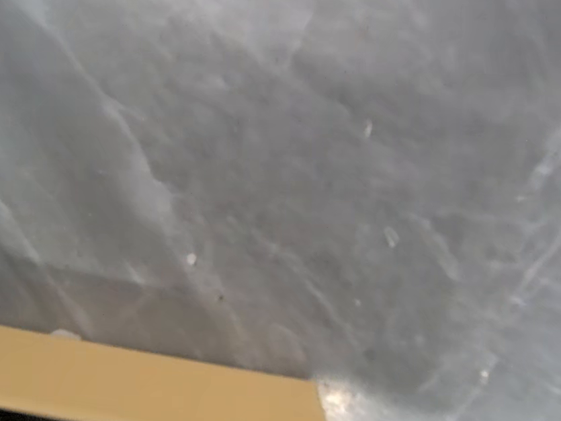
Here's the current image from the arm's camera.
> From the camera's point of view, is the tan box located at (117, 383) more than 4.4 cm away? True or false?
true
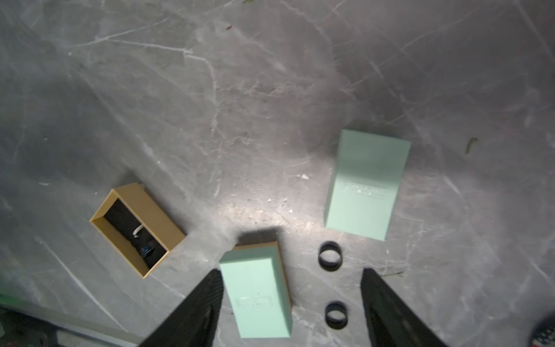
> From the camera's point of view, is the mint-topped box located at (255, 288) more than 14 cm away? True or false?
true
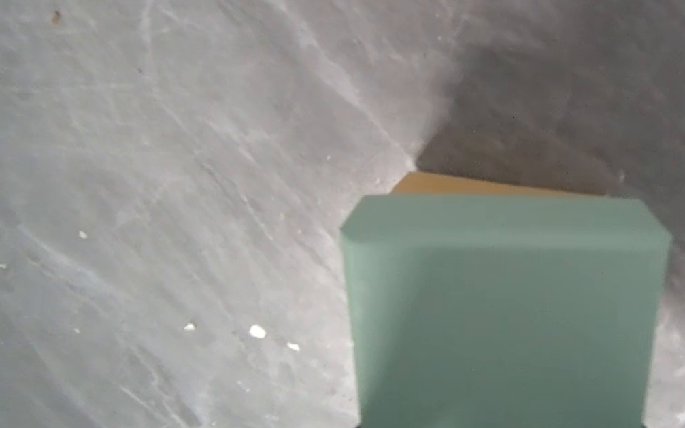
> From the camera's point of view, is the spot at (71, 238) more than 9 cm away? True or false?
true
